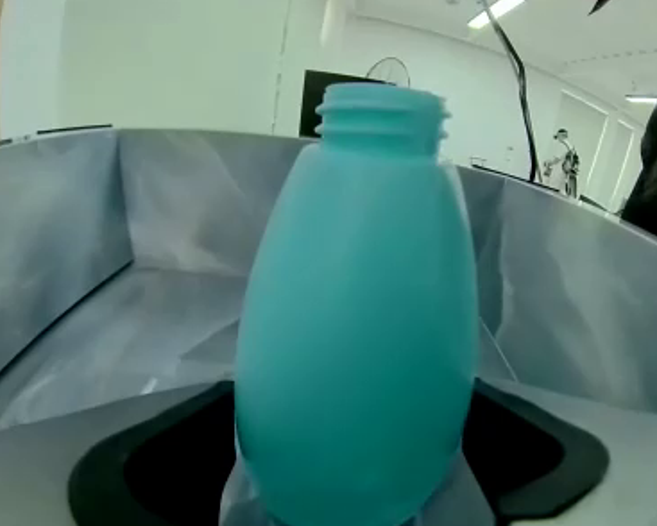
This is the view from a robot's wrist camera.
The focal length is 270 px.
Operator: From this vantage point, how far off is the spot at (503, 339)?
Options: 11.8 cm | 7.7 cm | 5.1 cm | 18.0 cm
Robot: 18.0 cm
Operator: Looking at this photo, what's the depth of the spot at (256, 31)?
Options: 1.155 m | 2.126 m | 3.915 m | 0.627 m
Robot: 1.155 m
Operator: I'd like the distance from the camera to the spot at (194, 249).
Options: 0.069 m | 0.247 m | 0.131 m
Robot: 0.247 m
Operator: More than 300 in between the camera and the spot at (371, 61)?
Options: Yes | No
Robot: No
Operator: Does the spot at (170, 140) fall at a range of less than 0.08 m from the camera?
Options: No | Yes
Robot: No
